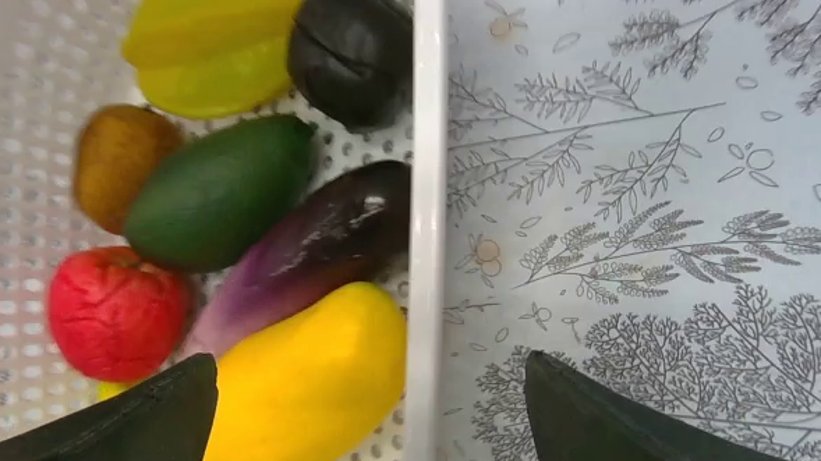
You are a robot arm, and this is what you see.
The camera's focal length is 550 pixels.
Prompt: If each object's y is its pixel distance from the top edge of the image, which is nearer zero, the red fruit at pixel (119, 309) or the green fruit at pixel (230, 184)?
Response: The green fruit.

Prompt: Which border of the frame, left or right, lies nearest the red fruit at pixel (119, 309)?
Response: Left.

